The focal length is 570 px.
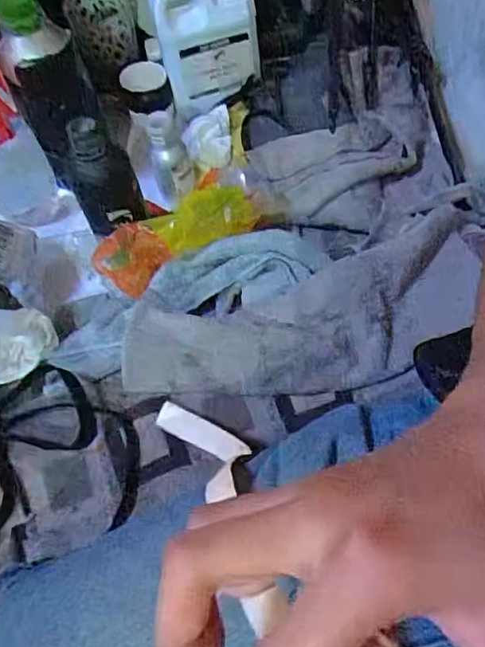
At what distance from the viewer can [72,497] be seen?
20.14 inches

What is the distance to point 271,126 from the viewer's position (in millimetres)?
802

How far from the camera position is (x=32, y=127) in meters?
0.685

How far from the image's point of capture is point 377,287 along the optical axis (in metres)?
0.533

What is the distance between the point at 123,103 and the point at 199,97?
0.329 ft

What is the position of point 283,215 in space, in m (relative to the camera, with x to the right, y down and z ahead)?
(0.047, -0.123, 0.659)

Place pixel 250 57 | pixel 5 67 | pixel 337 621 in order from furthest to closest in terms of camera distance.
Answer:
pixel 250 57 → pixel 5 67 → pixel 337 621

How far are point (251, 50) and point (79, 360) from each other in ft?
1.518

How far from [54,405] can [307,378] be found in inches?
9.37

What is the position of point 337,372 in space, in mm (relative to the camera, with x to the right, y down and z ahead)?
(86, 45, 518)

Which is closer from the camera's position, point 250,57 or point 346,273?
point 346,273

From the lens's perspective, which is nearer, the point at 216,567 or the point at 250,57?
the point at 216,567

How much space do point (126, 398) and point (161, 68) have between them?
0.475 m

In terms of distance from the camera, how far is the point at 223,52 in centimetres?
74.0

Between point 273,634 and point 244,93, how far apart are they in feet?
2.472

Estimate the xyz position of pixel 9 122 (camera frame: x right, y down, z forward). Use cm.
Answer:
(-24.9, -21.5, 63.2)

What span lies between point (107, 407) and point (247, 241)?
8.39 inches

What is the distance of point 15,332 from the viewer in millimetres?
574

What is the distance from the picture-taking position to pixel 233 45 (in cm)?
73.4

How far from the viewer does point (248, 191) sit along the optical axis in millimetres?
628

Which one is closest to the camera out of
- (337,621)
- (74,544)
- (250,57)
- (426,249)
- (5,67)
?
(337,621)

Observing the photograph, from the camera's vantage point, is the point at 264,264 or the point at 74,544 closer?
the point at 74,544

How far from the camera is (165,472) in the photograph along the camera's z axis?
0.500 meters
